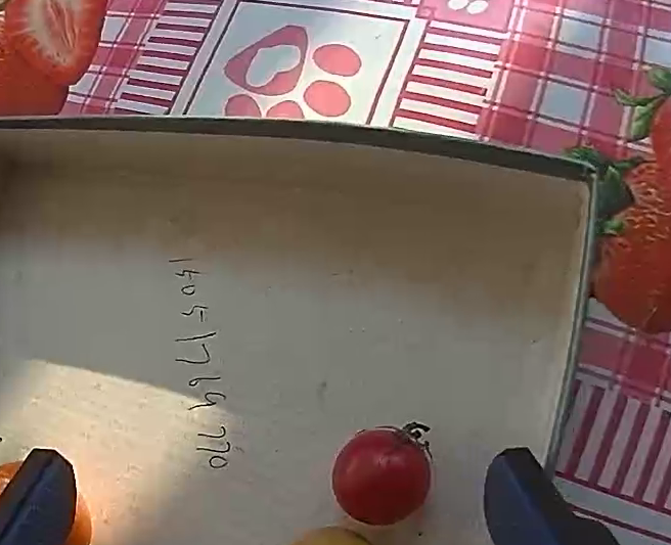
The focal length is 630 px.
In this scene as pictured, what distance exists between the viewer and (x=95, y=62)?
22.6cm

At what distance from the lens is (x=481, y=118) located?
0.175m

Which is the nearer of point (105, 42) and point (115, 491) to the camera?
point (115, 491)

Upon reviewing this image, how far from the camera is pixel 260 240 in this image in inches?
7.01

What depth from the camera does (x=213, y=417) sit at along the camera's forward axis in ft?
0.556

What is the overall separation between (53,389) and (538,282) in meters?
0.151

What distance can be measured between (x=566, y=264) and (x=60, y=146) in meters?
0.158

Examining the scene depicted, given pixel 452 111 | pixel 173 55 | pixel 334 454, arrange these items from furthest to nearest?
1. pixel 173 55
2. pixel 452 111
3. pixel 334 454

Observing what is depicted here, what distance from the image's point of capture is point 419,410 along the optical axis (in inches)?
6.09

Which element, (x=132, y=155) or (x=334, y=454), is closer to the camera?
(x=334, y=454)

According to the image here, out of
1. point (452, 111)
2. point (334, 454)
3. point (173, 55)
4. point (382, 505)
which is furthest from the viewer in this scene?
point (173, 55)

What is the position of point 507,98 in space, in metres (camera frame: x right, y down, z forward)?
(0.051, -0.051, 0.174)

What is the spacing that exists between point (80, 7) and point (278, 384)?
0.183m

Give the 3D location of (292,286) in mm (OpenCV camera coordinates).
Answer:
(-12, 4, 172)

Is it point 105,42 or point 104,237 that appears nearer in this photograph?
point 104,237

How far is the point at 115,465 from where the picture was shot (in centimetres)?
17.4

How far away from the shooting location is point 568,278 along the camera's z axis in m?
0.149

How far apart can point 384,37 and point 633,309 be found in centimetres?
11.2

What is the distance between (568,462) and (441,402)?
37 mm

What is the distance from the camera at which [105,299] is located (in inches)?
7.45

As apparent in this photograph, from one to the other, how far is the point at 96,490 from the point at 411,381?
101 millimetres

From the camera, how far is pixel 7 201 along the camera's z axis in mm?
214

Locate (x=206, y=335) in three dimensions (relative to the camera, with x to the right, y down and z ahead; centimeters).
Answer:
(-3.7, 1.8, 17.6)
